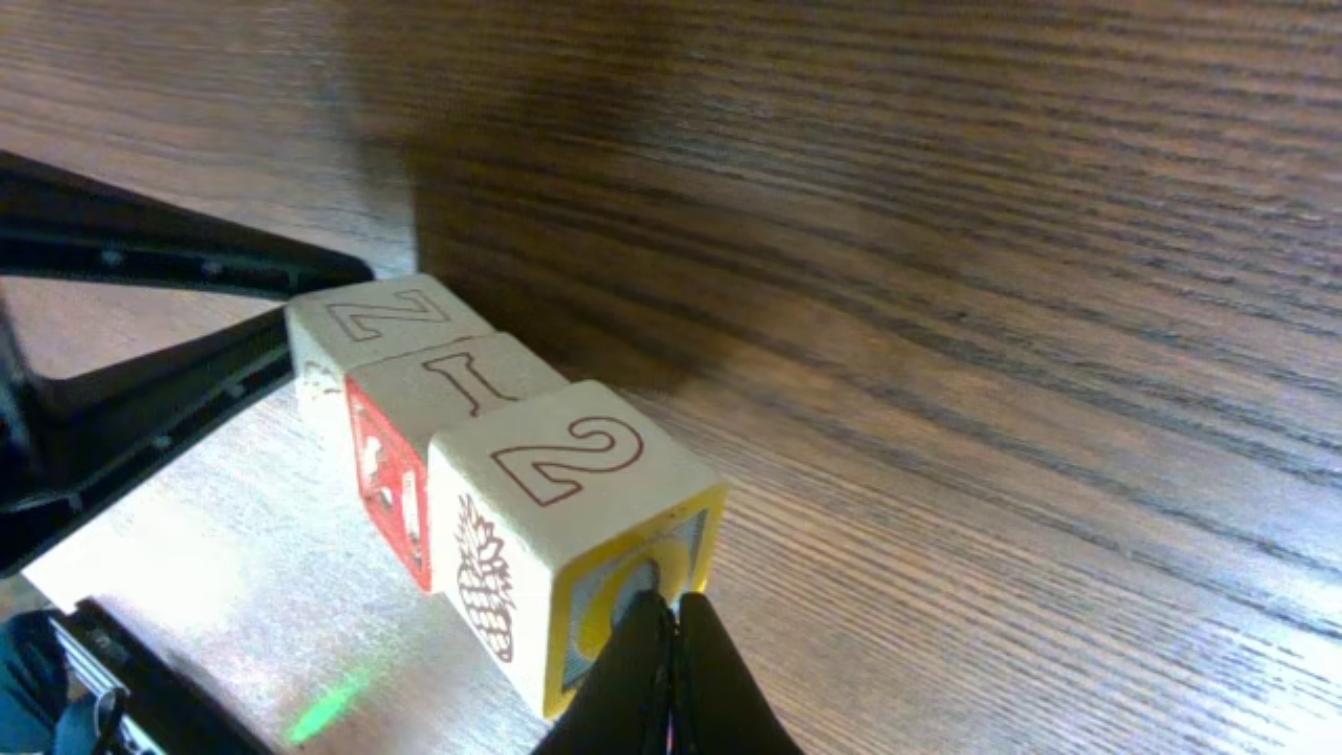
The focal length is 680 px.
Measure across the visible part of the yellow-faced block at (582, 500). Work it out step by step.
Real span ≈ 4.0 cm
Edge pixels: (458, 609), (663, 430)
Span in pixels = √((663 − 458)² + (609 − 430)²) = 272 px
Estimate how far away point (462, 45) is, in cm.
12.6
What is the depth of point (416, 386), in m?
0.111
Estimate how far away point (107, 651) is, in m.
0.427
